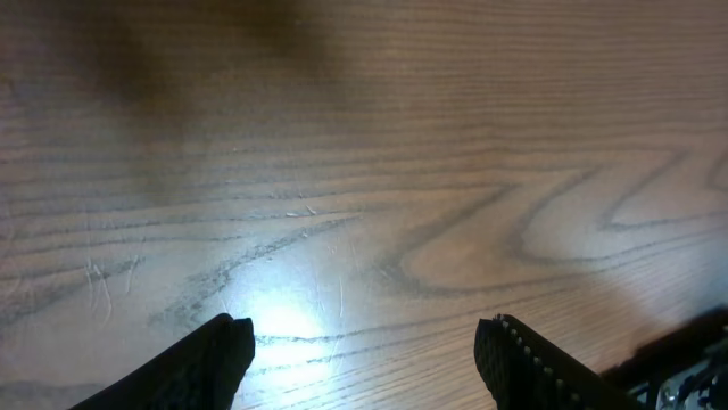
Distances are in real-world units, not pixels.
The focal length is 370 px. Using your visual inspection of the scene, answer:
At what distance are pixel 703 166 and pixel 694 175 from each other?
1.4cm

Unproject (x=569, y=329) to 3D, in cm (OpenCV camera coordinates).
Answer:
(17.0, 10.4, 30.8)

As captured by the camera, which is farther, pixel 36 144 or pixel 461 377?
pixel 461 377

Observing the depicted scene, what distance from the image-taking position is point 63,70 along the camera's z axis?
0.462 ft

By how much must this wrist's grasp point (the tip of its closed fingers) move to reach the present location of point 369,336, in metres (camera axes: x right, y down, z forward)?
(0.002, 0.047, 0.133)

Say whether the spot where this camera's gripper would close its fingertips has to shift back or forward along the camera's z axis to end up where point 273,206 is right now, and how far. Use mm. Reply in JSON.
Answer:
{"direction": "forward", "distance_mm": 90}

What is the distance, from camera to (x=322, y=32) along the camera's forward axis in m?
0.175

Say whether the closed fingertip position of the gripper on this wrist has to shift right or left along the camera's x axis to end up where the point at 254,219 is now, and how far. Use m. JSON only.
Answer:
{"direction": "left", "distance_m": 0.055}

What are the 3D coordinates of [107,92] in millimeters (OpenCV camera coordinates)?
(-105, -46, 148)

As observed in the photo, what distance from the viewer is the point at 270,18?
165mm

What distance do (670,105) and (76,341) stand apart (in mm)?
419

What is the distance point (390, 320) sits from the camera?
23.1cm

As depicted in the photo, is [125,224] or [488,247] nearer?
[125,224]

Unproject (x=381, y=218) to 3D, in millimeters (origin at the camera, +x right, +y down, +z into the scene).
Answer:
(8, 7, 212)

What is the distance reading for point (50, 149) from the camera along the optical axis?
5.71 inches

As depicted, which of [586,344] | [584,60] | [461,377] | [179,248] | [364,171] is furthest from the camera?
[586,344]

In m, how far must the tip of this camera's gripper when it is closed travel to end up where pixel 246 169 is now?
0.111

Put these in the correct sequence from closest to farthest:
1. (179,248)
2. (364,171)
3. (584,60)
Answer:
1. (179,248)
2. (364,171)
3. (584,60)

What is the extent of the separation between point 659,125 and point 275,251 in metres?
0.311

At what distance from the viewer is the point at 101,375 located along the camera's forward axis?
0.172m

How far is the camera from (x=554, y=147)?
0.828ft

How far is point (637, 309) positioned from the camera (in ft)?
1.128

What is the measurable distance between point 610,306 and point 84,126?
39.4 cm

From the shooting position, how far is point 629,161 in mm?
288

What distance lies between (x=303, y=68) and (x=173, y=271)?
11.4 cm

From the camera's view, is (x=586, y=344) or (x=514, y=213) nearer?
(x=514, y=213)

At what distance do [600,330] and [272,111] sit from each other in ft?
1.096
